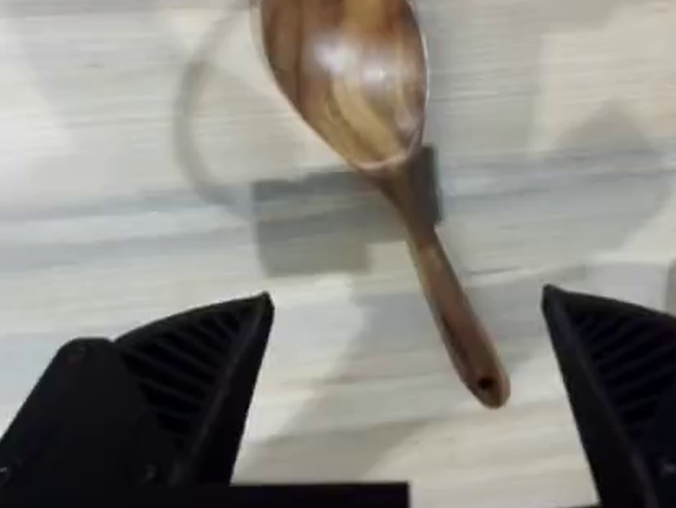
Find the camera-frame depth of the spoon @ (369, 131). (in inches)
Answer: 10.8 inches.
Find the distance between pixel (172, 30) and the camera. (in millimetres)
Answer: 273 millimetres.
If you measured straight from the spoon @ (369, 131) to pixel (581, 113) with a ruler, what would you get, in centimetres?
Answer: 11.2 centimetres.
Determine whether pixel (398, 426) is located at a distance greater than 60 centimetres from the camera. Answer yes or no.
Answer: No.
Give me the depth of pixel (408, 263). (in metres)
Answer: 0.315 metres.
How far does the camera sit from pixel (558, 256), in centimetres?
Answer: 31.8 centimetres.
